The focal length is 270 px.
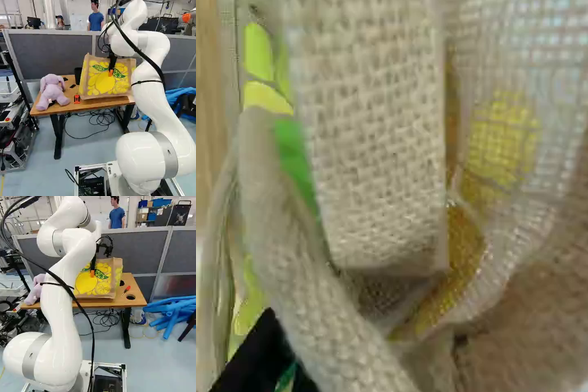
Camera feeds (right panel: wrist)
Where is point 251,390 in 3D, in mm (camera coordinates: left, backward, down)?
(51, -89, 71)

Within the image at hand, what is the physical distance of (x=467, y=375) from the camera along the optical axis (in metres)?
0.076

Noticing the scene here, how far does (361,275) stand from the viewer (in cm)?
8.4

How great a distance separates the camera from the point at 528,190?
8.4 centimetres

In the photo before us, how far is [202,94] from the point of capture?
0.247 meters

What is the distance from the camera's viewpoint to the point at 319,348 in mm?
61

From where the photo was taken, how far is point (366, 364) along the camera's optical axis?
61 millimetres

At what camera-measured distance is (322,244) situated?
7.5 cm

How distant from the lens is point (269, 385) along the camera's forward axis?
103 millimetres

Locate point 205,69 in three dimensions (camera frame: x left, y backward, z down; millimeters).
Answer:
(181, -239, -125)

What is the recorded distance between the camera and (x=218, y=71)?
242 millimetres

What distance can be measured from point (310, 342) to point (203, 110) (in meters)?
0.289

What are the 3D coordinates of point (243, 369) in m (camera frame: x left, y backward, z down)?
(0.055, -0.091, 0.065)
